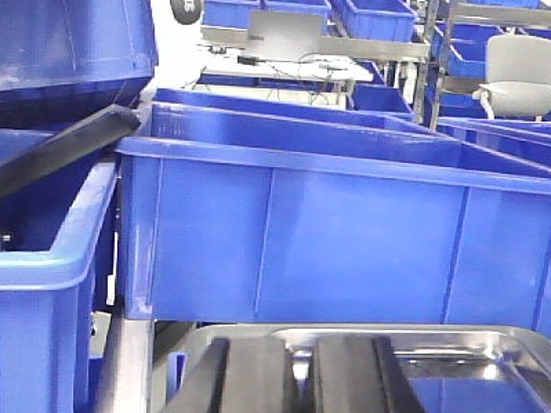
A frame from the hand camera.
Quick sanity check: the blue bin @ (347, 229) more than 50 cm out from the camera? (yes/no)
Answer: yes
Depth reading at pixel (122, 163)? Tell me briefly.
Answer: Maybe 62.9 cm.
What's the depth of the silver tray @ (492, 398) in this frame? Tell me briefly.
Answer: About 60.3 cm from the camera.
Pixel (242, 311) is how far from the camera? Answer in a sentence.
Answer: It's 66.6 cm away.
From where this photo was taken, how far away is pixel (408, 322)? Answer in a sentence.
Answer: It's roughly 69.9 cm from the lens.
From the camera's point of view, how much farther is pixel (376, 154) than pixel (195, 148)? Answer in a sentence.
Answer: Pixel (376, 154) sits 36.4 cm further back.
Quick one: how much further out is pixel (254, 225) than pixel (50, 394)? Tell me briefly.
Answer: Roughly 27.0 cm.
